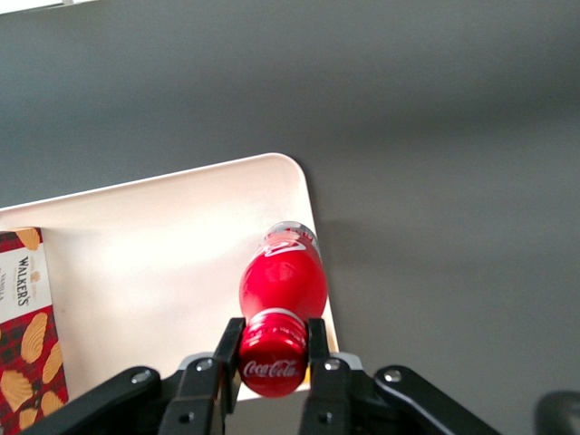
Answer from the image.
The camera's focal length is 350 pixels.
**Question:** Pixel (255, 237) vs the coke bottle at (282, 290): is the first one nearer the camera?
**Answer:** no

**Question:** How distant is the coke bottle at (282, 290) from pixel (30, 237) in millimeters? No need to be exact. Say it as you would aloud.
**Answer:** three hundred forty-eight millimetres

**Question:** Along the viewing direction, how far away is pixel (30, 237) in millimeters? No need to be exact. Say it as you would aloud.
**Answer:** three hundred seventy-two millimetres

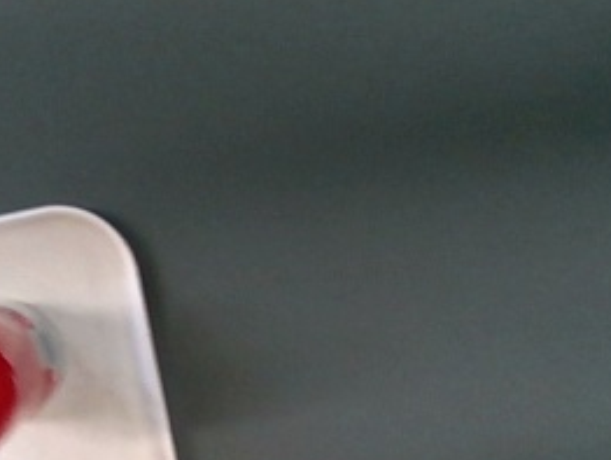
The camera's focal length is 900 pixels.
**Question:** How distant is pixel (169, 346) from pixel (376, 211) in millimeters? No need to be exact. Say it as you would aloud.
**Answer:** one hundred eight millimetres

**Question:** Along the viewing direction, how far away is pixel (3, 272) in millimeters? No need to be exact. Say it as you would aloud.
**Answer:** three hundred seventy-seven millimetres

